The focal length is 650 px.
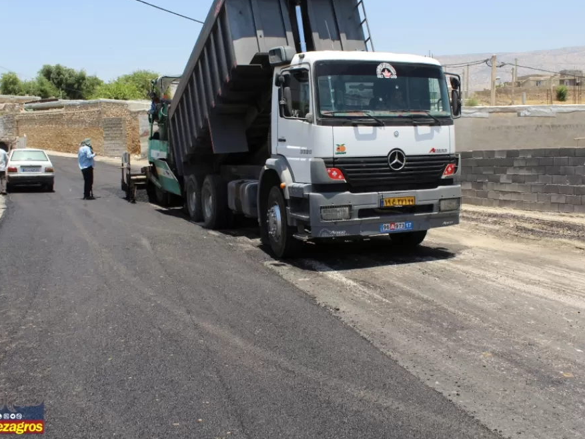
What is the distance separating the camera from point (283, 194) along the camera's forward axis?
871 centimetres

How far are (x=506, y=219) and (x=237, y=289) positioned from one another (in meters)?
6.77

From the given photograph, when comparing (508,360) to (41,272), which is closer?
(508,360)

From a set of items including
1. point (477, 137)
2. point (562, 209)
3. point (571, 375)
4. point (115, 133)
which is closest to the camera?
point (571, 375)

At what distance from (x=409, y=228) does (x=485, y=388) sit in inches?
168

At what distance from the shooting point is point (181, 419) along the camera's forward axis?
3919mm

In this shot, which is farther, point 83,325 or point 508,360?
point 83,325

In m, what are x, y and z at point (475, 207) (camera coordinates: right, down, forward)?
(3.87, -0.26, 13.76)

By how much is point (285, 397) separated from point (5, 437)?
169 centimetres

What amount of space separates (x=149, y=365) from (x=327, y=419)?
156 centimetres

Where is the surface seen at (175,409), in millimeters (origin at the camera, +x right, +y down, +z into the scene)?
(-732, 1182, 4060)

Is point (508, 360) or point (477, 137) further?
point (477, 137)

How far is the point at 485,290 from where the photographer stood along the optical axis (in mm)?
6943

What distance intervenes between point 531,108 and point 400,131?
12.3 metres

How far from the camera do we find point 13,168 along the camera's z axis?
68.9 ft

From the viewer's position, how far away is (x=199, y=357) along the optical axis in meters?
4.97

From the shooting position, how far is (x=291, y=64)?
853cm

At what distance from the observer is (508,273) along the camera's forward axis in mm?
7793

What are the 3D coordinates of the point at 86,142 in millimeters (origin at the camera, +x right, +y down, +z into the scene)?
(-5643, -2110, 17792)

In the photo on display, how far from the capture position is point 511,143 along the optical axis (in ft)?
58.3

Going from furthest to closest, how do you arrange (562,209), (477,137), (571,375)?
(477,137) → (562,209) → (571,375)

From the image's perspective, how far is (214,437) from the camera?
369 cm

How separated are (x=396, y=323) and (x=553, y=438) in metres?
2.23
